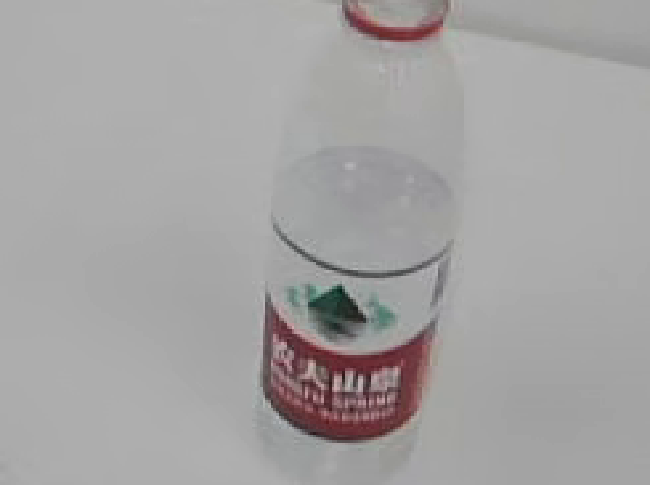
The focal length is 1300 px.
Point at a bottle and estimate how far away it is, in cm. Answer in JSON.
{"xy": [370, 165], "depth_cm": 39.7}
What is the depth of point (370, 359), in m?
0.44
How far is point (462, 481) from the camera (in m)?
0.51
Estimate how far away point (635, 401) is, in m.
0.55
